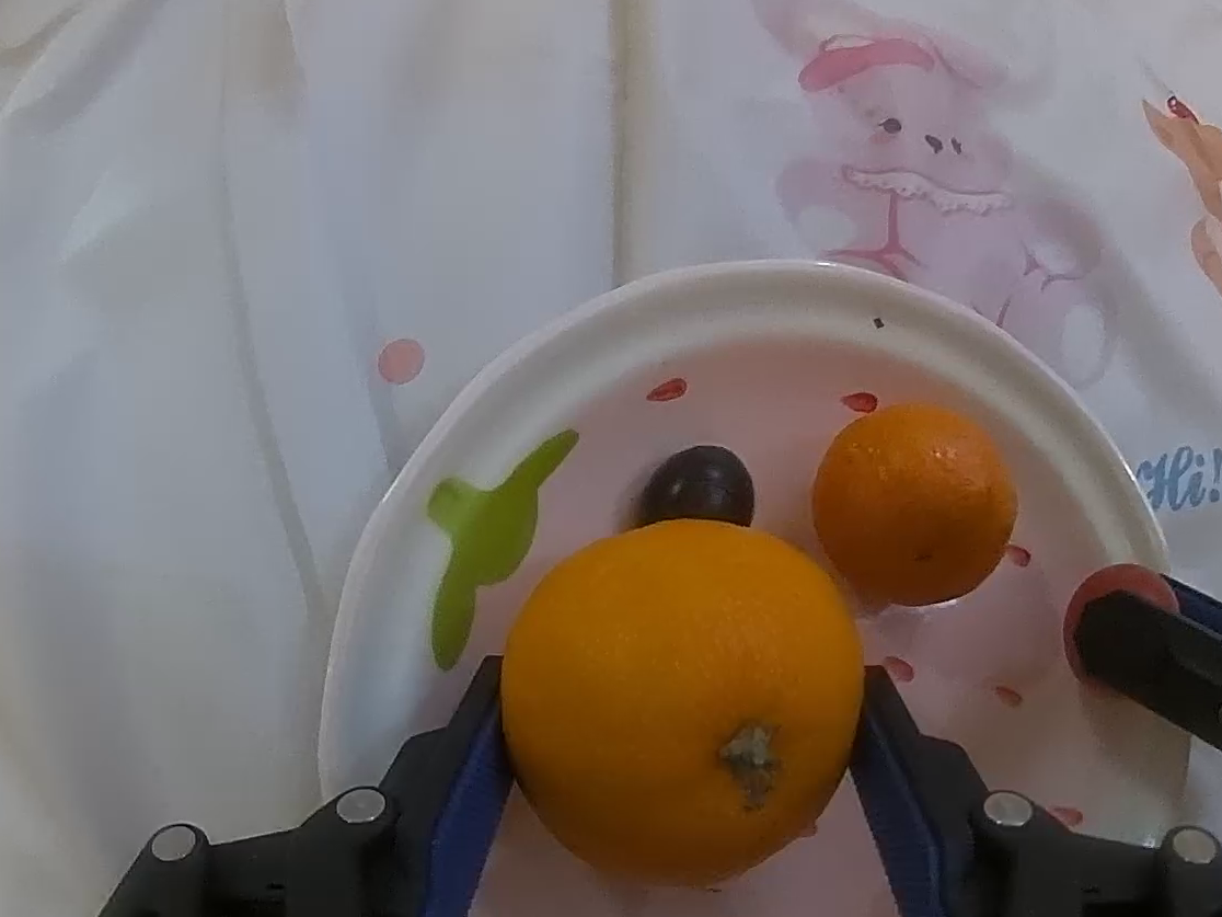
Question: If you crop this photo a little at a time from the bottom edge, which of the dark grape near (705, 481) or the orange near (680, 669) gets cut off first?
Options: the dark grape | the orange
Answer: the orange

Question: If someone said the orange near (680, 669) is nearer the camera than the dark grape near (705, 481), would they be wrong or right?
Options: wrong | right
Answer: right

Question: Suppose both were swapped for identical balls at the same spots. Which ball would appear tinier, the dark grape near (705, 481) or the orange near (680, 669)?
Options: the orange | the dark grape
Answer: the dark grape

